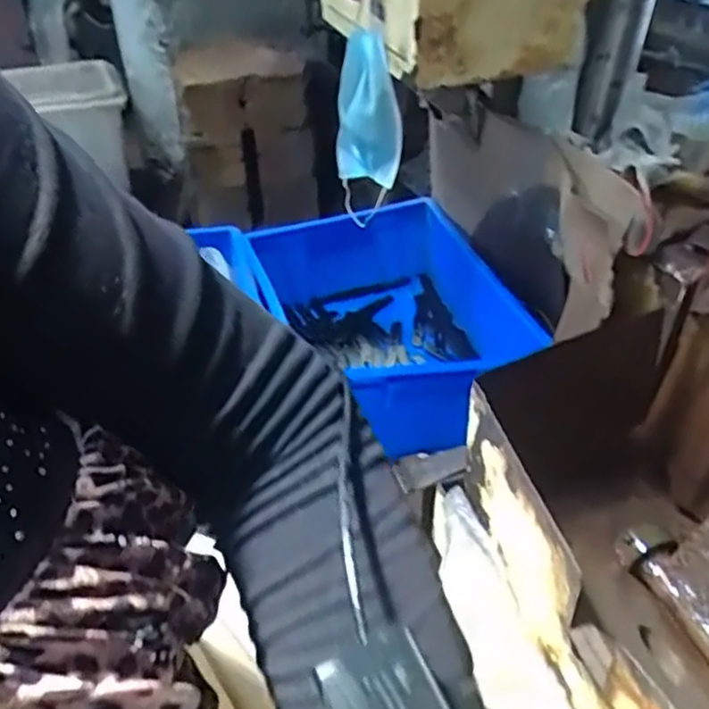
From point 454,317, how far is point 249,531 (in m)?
0.779

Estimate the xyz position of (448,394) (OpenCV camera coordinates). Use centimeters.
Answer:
(10.3, 4.4, 75.5)

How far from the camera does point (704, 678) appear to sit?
0.578 meters

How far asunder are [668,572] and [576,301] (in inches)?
11.89

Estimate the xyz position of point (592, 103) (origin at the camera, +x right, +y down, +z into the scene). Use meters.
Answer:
(0.308, -0.325, 0.889)

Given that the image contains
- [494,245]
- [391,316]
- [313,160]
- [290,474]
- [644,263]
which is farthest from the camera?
[313,160]

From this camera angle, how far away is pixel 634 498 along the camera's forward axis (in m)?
0.775

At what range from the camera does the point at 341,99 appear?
77.3 centimetres

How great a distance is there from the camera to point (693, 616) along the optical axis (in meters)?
0.589

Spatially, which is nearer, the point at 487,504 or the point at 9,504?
the point at 9,504

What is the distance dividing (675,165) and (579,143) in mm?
103

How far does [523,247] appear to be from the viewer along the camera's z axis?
2.833 ft

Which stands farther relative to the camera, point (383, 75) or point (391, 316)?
point (391, 316)

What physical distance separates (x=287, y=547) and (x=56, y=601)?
0.085 meters

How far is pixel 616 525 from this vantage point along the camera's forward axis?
727mm

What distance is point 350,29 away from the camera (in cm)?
78.0

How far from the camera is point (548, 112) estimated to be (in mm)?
821

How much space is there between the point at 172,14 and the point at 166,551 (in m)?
2.469

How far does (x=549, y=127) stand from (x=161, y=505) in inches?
29.48

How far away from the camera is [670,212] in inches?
27.84

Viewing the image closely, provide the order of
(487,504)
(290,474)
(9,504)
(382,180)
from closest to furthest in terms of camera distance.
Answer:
(9,504) → (290,474) → (487,504) → (382,180)

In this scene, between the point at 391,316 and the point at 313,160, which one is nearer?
the point at 391,316

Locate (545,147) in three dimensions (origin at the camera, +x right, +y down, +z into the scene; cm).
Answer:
(21.4, -23.2, 77.0)
